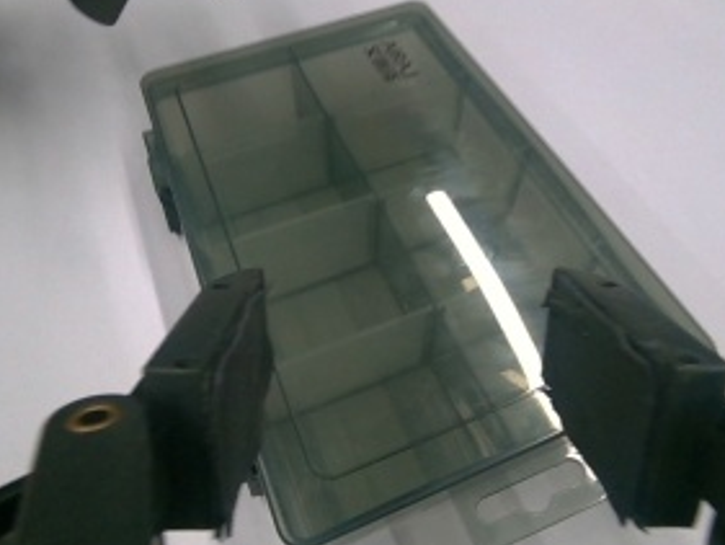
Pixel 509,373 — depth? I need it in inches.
8.1 inches
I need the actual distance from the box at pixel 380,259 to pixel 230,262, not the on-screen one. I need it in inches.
2.5 inches
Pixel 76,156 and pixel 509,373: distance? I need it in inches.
8.8 inches
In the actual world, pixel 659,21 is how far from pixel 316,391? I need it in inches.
11.4 inches
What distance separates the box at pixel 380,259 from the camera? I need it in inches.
9.0 inches
